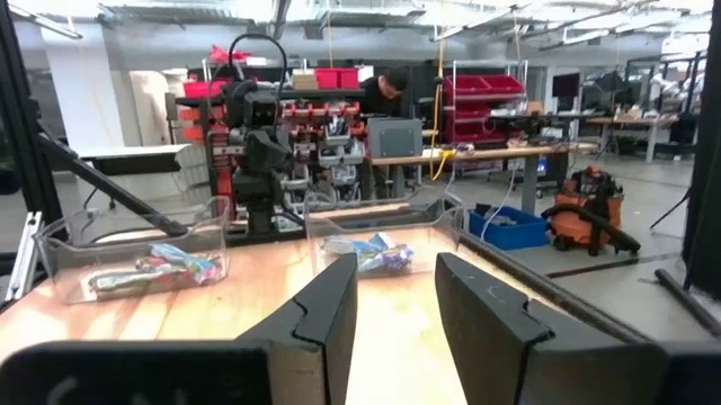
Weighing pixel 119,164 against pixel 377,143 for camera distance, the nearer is pixel 377,143.
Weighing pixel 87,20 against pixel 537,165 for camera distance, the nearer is pixel 537,165.
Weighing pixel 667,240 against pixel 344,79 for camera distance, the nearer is pixel 344,79.
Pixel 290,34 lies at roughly 5.0 m from the camera.
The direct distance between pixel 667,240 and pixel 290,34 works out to 4.8 m.
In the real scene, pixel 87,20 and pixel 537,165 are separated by 5.6 m, point to point.
